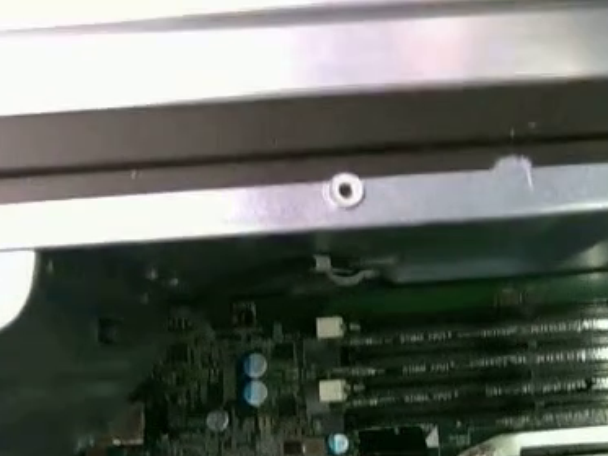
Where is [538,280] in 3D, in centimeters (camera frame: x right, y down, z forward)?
(8.4, 1.9, 22.8)

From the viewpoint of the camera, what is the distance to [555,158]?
0.280 feet

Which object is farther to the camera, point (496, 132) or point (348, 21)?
point (348, 21)

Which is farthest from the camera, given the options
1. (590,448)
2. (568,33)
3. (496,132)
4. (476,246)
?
(568,33)

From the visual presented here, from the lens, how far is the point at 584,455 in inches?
8.36

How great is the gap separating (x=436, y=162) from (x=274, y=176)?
0.022 meters

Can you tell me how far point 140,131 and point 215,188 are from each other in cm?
1.3

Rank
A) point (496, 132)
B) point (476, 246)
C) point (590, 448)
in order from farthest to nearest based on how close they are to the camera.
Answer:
point (590, 448) → point (476, 246) → point (496, 132)

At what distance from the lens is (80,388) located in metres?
0.148

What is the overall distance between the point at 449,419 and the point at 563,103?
159 millimetres

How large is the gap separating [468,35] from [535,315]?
0.410 ft

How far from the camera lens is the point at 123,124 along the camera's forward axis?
90 mm

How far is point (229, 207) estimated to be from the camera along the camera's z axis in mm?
87

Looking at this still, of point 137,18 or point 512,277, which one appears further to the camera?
point 137,18

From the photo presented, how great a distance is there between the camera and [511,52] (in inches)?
10.64

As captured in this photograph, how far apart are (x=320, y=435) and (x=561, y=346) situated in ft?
0.294

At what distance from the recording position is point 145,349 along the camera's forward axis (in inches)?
7.01

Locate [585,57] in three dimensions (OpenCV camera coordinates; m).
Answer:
(0.122, -0.074, 0.268)

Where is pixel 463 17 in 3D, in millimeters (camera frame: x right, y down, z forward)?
(70, -92, 275)

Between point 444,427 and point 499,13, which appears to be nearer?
point 444,427

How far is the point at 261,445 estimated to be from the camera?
0.735 ft

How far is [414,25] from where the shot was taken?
27.5 cm

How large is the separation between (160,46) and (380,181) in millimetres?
218
